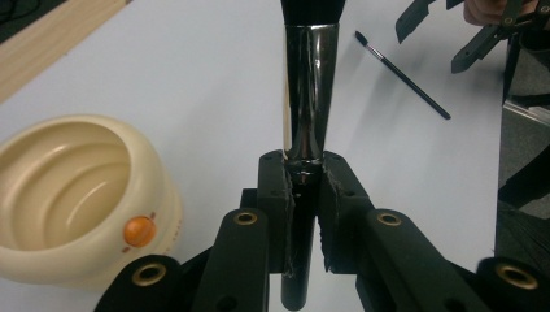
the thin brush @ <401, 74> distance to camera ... 36 centimeters
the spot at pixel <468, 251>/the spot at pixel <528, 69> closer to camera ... the spot at pixel <468, 251>
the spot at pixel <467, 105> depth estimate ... 35 centimeters
